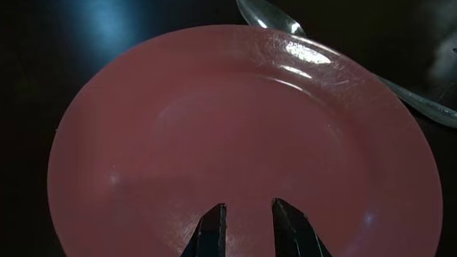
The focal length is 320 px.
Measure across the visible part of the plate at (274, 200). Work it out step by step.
Physical span ≈ 20.0 cm
Opposite edges: (53, 142), (436, 243)
Span in pixels = √((436 − 53)² + (243 − 142)²) = 396 px
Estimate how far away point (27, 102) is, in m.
0.202
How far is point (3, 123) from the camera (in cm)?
19.2
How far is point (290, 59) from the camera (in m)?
0.222
